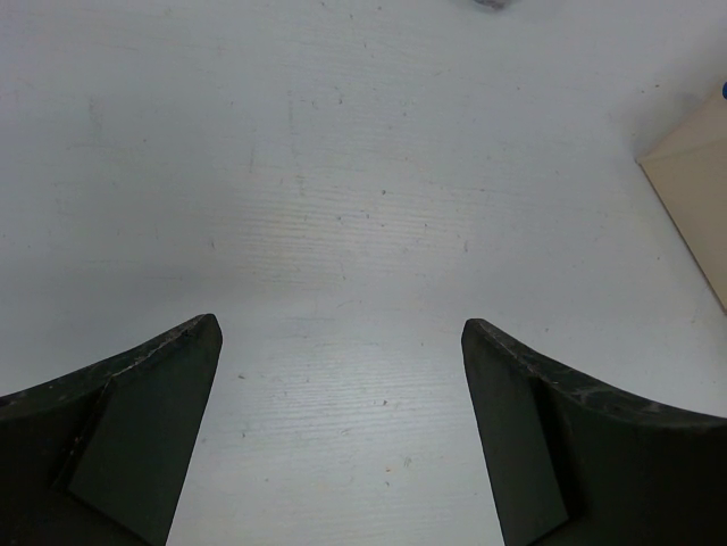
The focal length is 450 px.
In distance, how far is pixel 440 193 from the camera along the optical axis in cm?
29.9

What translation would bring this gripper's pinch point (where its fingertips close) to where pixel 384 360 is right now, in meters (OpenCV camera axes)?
(0.025, 0.037, 0.143)

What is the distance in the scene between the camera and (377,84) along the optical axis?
0.286m

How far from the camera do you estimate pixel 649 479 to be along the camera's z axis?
0.057m

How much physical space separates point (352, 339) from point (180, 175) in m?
0.143

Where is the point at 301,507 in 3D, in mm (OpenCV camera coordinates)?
(-34, 146, 282)

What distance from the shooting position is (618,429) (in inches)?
2.45

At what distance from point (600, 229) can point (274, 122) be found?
0.821 ft

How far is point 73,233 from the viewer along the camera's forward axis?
0.798 feet

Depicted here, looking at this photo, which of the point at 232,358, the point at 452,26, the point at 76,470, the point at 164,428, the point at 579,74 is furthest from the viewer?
the point at 579,74

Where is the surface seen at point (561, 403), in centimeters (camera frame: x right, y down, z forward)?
(3.7, 2.3, 7.9)

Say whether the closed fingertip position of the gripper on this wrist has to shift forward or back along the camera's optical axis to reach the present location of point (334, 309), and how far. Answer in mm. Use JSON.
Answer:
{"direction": "forward", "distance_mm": 134}

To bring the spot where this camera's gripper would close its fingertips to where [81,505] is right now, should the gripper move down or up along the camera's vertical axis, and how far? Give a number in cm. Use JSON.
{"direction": "down", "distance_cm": 2.3}

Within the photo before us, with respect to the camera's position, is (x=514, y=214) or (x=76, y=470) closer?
(x=76, y=470)

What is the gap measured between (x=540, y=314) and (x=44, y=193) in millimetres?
322

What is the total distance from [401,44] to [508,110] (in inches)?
3.44

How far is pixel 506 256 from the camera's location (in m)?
0.314

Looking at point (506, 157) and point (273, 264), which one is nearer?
point (273, 264)

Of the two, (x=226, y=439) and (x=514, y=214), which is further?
(x=514, y=214)

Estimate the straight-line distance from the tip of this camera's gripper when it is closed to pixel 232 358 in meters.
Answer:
0.140

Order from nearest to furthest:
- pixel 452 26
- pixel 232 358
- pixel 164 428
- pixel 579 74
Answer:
pixel 164 428 → pixel 232 358 → pixel 452 26 → pixel 579 74

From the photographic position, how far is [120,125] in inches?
9.75

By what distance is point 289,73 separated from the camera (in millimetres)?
271

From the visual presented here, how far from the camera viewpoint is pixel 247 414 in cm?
27.1

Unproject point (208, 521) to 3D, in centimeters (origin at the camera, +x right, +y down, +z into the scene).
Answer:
(-8.9, 14.7, 26.7)

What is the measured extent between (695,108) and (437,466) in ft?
1.137

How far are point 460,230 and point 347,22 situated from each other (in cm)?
15.2
